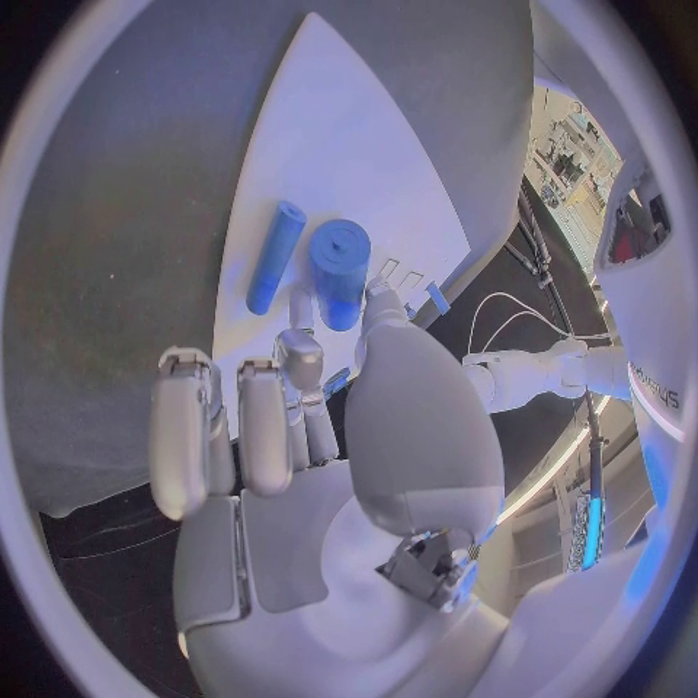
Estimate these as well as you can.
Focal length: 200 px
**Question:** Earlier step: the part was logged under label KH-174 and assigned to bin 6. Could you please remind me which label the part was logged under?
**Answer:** KH-174

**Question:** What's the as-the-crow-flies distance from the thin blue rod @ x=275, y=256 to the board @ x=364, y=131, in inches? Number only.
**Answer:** 2.5

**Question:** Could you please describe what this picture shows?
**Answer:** A robotic hand with pale grey fingers reaches toward a thick and a thin blue cylinder on a white, pointed surface, with parts of a robot and a room visible to the right.

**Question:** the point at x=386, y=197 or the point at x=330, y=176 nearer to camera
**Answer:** point at x=330, y=176

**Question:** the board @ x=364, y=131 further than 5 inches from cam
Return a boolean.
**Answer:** false

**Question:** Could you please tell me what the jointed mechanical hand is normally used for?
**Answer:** It is normally used for gripping and handling objects.

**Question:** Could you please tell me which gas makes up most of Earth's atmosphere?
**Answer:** Nitrogen

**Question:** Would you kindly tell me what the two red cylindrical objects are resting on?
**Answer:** The cylindrical objects are actually blue, and they are resting on a white, pointed surface.

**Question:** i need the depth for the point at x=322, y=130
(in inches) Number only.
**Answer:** 2.4

